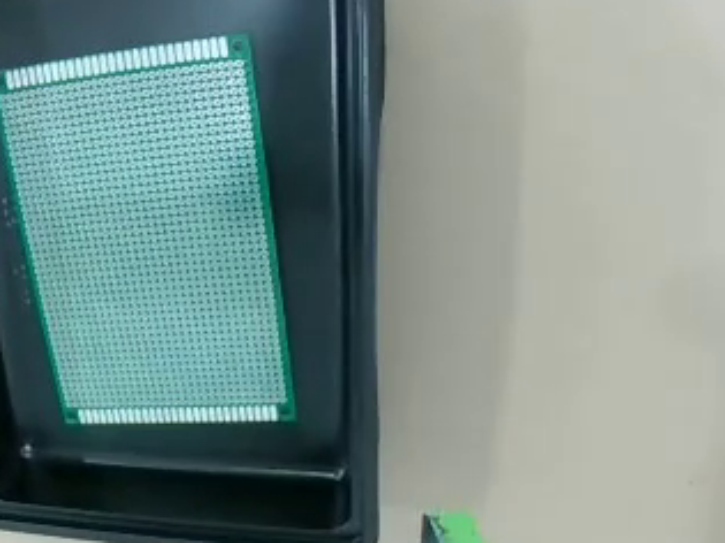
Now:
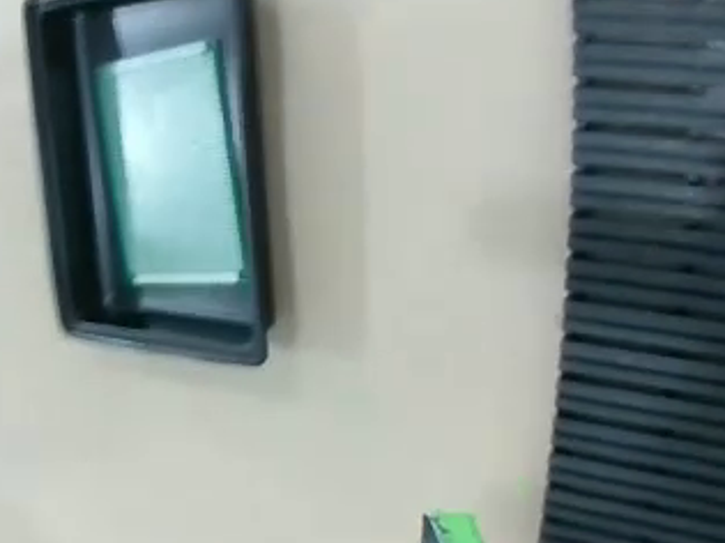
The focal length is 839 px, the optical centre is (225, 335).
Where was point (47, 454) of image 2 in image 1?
out of view
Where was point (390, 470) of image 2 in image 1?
out of view
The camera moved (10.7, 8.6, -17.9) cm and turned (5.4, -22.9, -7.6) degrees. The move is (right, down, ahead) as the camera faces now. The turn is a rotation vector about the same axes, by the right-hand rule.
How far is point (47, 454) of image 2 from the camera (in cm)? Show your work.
Match in image 1: out of view, so can't triangulate
Estimated depth ≈ 55.0 cm
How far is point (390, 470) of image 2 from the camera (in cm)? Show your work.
Match in image 1: out of view, so can't triangulate
Estimated depth ≈ 39.0 cm
